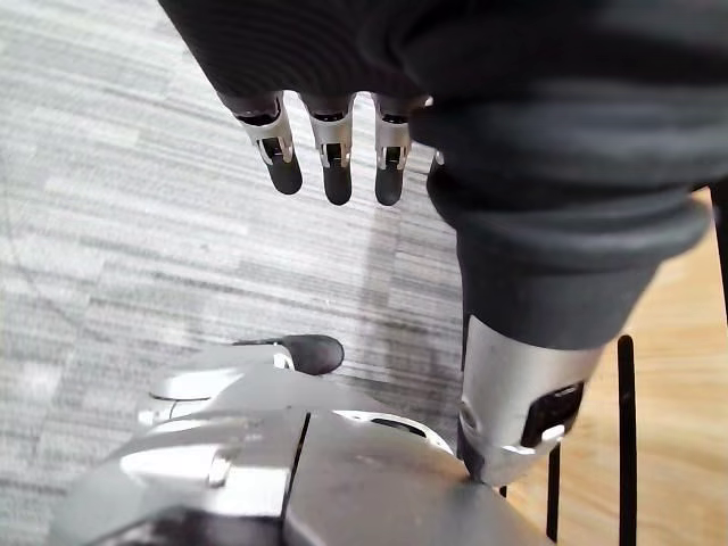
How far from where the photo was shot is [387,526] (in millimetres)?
85

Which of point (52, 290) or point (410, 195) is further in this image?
point (410, 195)

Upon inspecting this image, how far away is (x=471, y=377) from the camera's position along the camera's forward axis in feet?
0.28

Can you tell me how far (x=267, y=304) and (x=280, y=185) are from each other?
44.7cm

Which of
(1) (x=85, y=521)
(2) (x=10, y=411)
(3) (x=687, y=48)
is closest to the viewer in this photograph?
(3) (x=687, y=48)

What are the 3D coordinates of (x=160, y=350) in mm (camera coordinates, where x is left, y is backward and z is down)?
(342, -555, 108)

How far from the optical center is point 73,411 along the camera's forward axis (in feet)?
1.69

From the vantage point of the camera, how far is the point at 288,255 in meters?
0.63

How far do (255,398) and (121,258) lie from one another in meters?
0.51

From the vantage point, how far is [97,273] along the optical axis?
21.60 inches

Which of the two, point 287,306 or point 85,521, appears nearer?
point 85,521

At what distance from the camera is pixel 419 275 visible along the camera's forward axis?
2.318 ft

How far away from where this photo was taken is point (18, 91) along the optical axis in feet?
1.82

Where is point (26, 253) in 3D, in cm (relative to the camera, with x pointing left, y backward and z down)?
(53.6, -52.8, -4.7)

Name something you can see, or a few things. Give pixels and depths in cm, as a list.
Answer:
- grey floor [115,228]: 56.4 cm

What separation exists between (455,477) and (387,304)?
568 millimetres

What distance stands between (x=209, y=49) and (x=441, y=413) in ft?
2.21

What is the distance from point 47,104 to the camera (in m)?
0.56
